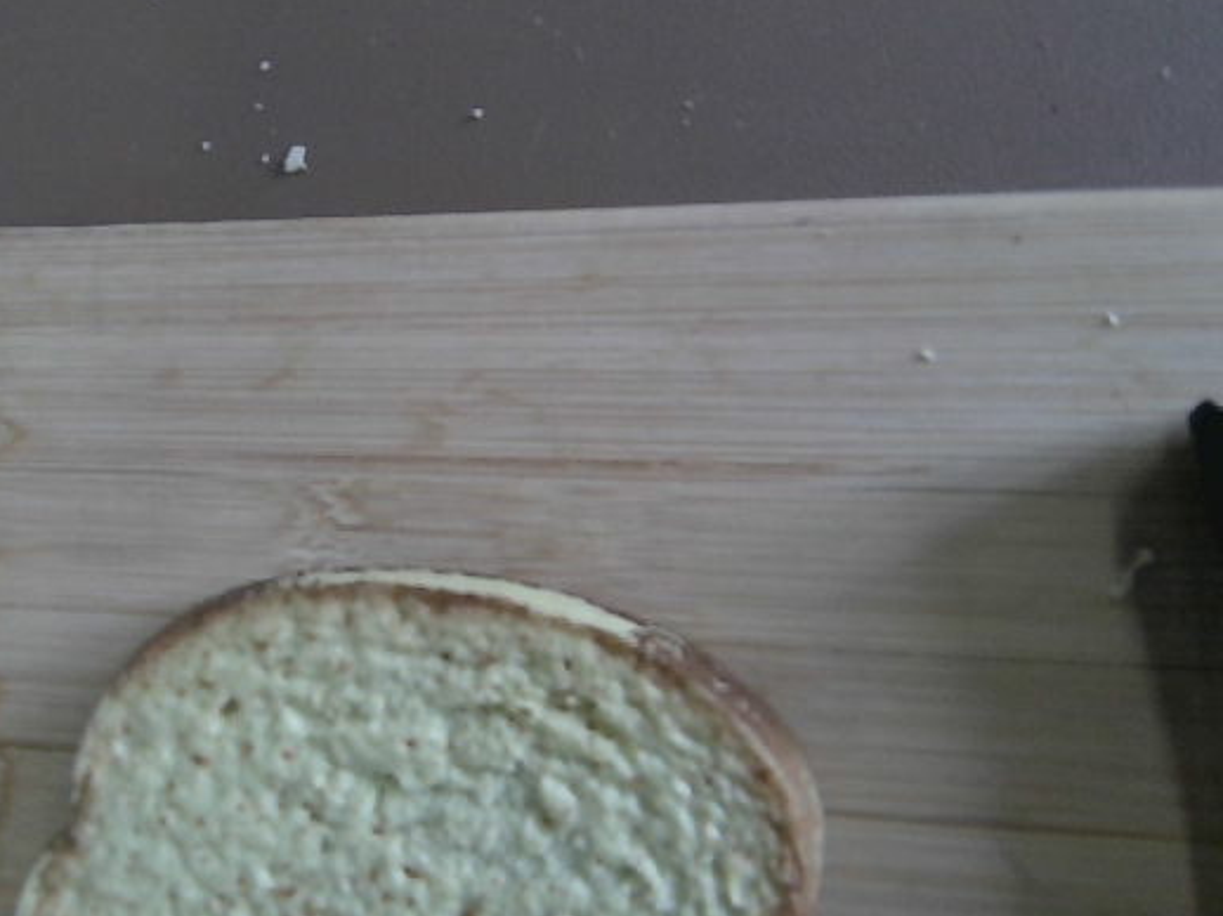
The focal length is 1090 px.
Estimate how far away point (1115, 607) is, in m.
0.150
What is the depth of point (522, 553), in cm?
16.6
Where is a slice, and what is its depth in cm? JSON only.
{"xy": [454, 799], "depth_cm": 14.7}
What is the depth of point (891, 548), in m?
0.156
